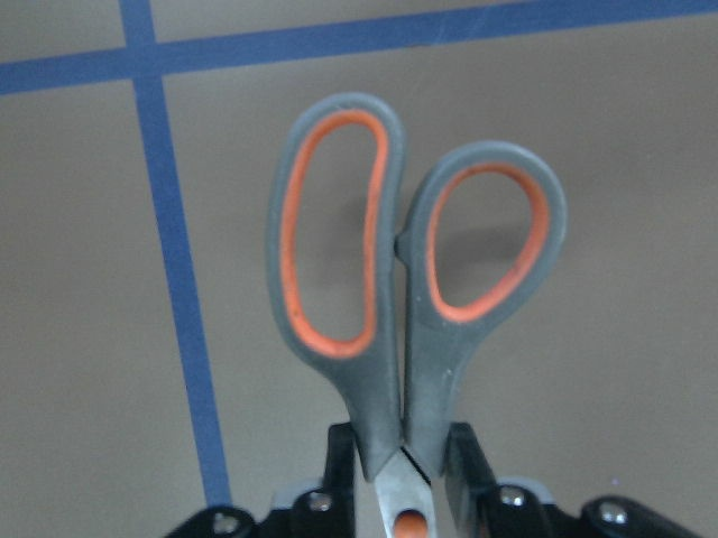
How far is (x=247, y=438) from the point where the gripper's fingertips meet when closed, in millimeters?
64

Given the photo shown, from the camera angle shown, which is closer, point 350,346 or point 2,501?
point 350,346

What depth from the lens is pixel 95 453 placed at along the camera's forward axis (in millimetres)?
196

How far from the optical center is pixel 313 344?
140mm

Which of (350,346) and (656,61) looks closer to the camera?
(350,346)

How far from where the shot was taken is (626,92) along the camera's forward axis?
172 millimetres

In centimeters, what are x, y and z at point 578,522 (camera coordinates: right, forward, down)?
(4.6, 11.0, 5.3)

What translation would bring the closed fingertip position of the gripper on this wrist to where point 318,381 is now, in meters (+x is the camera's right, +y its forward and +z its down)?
(-0.028, 0.029, -0.017)

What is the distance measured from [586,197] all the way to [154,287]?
153 millimetres

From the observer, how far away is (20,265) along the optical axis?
18.4cm

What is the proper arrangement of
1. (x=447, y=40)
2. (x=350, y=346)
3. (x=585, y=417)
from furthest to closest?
(x=585, y=417) → (x=447, y=40) → (x=350, y=346)

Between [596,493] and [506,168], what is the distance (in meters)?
0.130

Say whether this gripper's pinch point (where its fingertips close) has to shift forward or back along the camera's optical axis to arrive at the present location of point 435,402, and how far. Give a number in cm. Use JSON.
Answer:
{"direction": "back", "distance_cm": 1.8}

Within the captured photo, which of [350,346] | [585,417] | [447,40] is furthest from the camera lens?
[585,417]

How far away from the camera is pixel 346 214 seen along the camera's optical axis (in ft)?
0.589

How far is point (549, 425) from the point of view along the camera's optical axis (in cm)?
19.1

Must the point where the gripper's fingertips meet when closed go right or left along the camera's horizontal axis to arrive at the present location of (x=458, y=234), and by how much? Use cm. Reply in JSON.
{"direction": "right", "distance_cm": 2.2}

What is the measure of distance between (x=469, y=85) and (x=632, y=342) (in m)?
0.107

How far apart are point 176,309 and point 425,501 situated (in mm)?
106

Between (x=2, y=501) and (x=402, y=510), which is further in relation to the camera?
(x=2, y=501)

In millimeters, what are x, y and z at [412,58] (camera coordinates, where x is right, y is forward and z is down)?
(17, 171, -70)

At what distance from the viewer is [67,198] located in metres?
0.180

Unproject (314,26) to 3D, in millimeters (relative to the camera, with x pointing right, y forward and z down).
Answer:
(-15, 170, -80)

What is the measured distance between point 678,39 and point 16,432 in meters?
0.271

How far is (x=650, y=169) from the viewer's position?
176 mm

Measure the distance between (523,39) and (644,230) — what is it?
0.077 meters

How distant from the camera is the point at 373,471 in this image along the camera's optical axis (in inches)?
5.74
